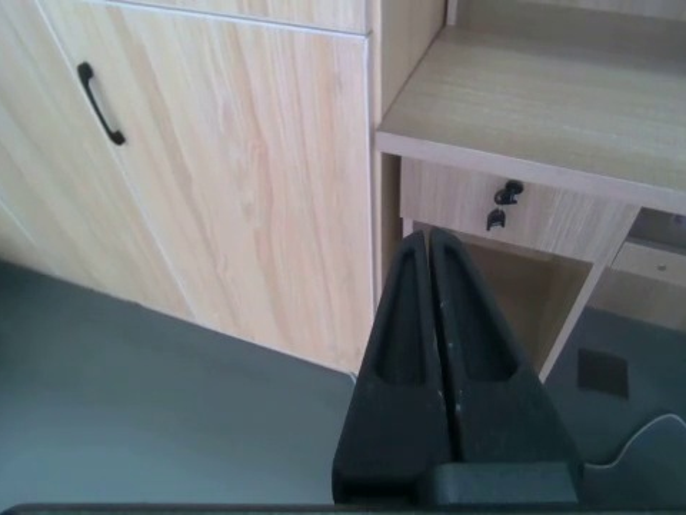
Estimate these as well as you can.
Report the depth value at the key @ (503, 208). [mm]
534mm.
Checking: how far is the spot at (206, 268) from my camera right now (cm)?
82.9cm.
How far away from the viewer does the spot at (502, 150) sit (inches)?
19.2in.
